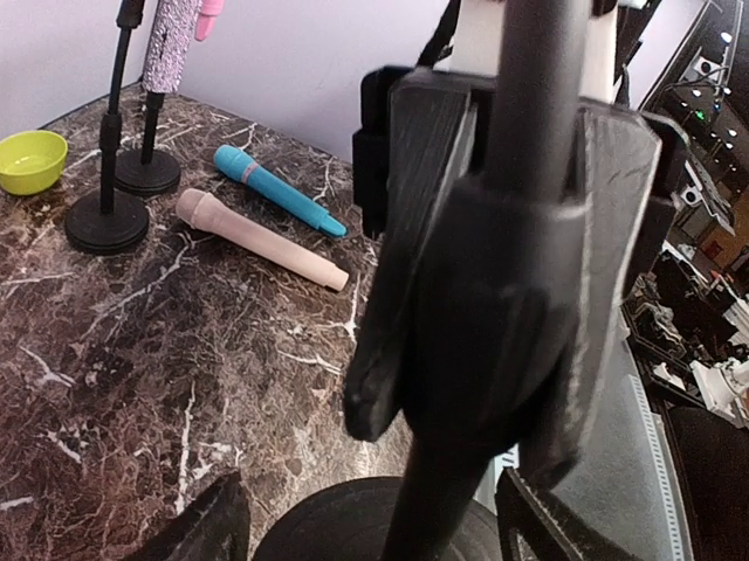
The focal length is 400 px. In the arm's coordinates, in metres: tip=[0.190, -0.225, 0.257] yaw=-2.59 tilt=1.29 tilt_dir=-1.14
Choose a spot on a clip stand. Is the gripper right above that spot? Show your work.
Clip stand: at (108, 221)
Going straight down, the gripper lands at: (374, 494)
Gap right in the picture ~ -0.238 m
Gap up in the picture ~ 0.313 m
Picture right, in the arm's axes = (cos(yaw), sin(yaw)) = (cos(-2.59), sin(-2.59)) = (-0.852, -0.524)
Picture up, in the arm's axes = (-sin(yaw), cos(yaw)) = (0.524, -0.852)
Move = gap right * picture right + gap up * picture up = -0.238 * (-0.852, -0.524) + 0.313 * (0.524, -0.852) = (0.367, -0.142) m
Goal = tip + move = (0.190, -0.225) + (0.367, -0.142) = (0.557, -0.367) m
Distance to move = sqrt(0.367**2 + (-0.142)**2) = 0.394 m
Lined up (within 0.02 m)? 0.394 >= 0.02, so no
